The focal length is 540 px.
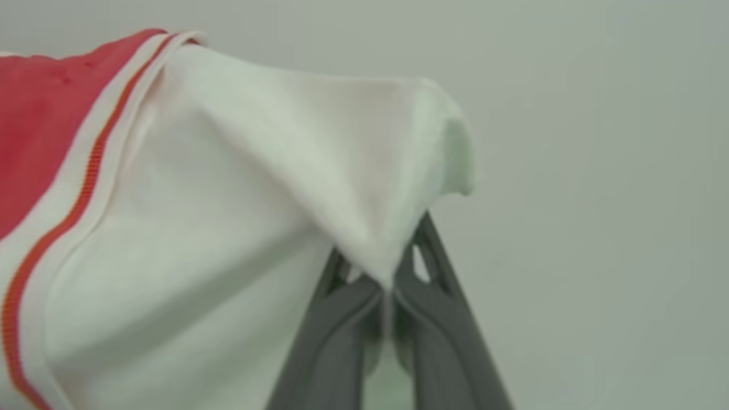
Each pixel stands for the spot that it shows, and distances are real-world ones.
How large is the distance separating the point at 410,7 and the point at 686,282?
9.75 inches

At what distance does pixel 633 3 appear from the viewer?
0.291m

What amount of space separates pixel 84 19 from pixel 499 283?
28.4cm

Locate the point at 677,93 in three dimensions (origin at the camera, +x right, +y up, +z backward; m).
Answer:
(0.182, 0.065, -0.303)

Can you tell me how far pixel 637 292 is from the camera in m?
0.344

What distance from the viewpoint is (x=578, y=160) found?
1.033ft

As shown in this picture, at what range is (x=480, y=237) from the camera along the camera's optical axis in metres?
0.332

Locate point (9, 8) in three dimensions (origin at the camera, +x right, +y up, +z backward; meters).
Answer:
(-0.189, 0.105, -0.283)

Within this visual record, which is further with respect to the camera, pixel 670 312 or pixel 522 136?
pixel 670 312

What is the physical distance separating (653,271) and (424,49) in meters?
0.204

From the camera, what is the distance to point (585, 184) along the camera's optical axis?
32.0 cm

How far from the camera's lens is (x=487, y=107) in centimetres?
30.6

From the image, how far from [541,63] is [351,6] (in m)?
0.111

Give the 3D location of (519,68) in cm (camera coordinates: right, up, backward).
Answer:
(8.8, 7.7, -29.9)

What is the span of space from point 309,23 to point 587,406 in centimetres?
31.6

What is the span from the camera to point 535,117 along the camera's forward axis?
307 mm

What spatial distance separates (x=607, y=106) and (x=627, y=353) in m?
0.171

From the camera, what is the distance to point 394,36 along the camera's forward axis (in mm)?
294

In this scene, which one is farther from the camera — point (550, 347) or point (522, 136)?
point (550, 347)

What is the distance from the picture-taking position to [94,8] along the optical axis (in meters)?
0.284
